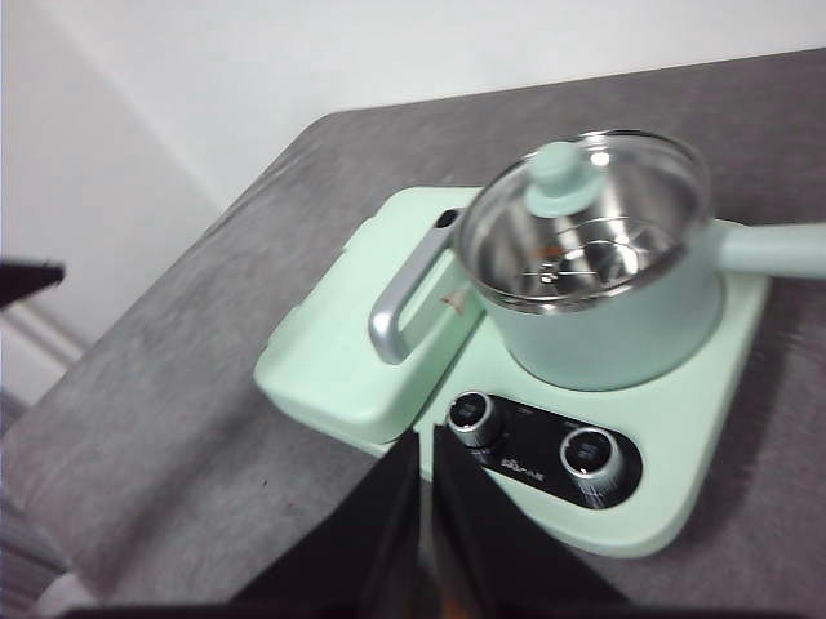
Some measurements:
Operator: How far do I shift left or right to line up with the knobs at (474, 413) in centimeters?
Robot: 3.3 cm right
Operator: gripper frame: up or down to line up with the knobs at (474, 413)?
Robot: down
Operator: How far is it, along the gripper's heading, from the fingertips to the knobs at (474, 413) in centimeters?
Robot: 22.9 cm
